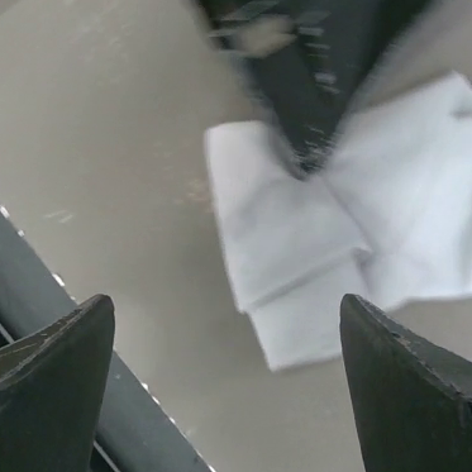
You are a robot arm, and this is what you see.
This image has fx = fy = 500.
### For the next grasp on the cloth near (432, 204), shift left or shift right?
Right

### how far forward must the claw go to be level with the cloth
Around 6.4cm

